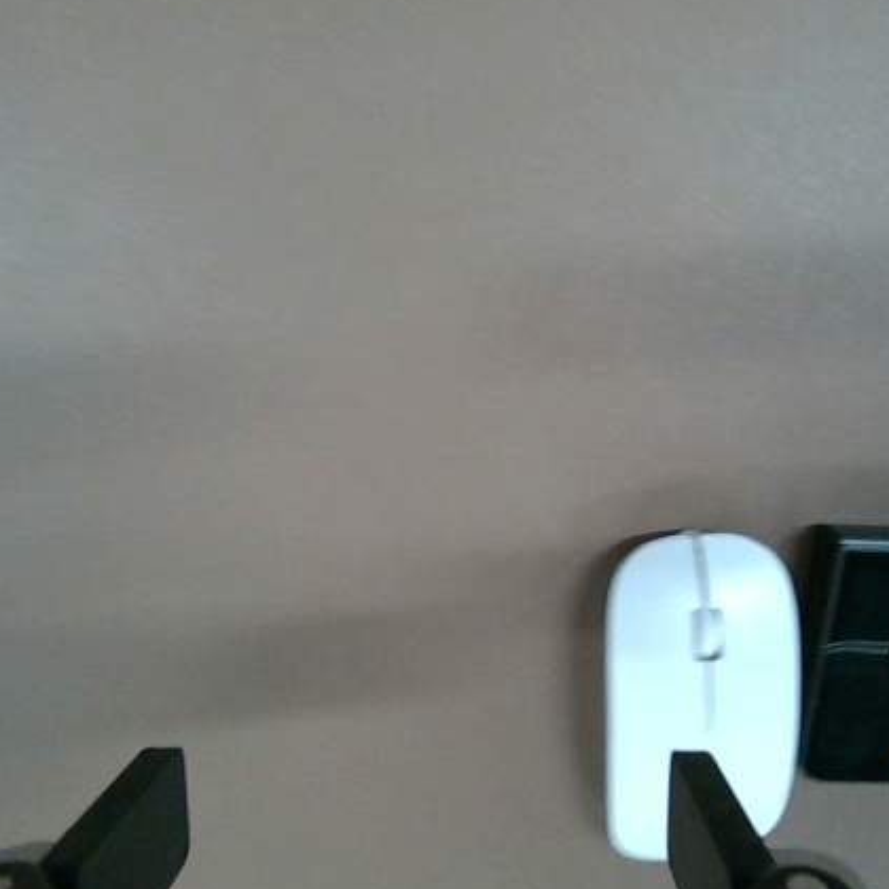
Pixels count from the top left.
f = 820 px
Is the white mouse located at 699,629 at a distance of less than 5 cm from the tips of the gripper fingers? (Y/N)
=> N.
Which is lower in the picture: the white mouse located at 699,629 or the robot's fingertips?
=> The robot's fingertips.
